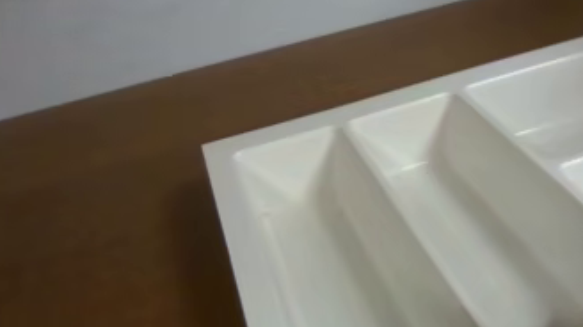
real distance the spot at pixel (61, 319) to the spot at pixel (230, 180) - 5.1 inches
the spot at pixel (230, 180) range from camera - 13.8 inches
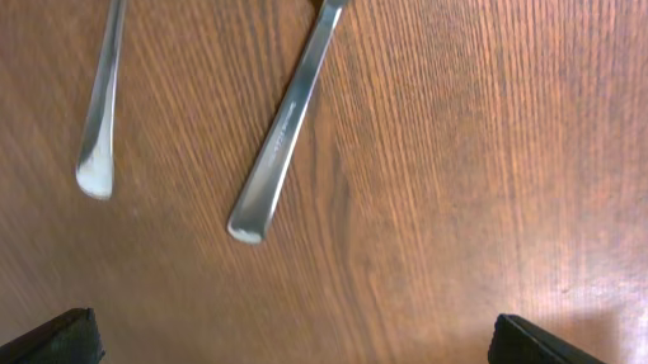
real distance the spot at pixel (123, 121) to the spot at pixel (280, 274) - 4.3 inches
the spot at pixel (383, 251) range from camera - 8.3 inches
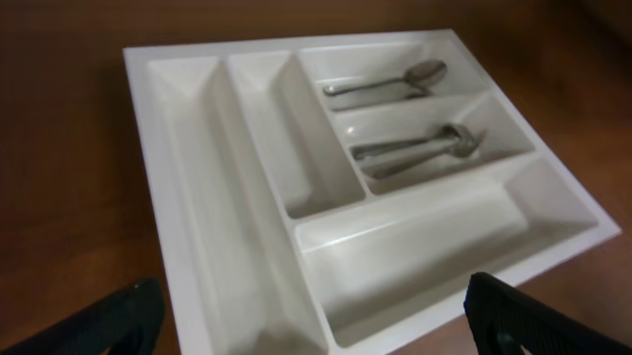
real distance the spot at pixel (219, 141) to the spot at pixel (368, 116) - 6.5 inches
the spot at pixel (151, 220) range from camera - 11.0 inches
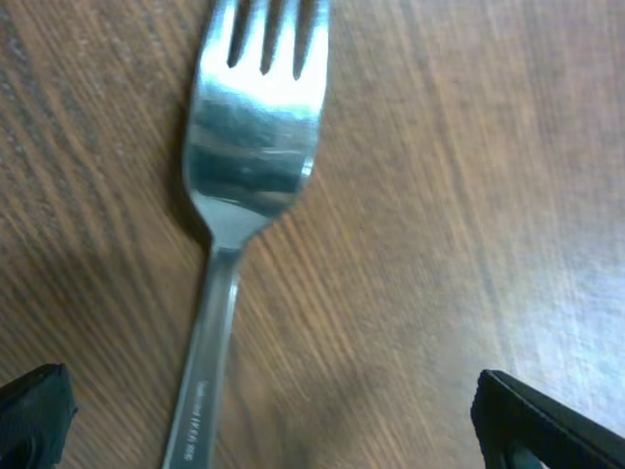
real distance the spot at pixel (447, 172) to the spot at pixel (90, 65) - 3.6 inches
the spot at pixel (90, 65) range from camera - 3.5 inches
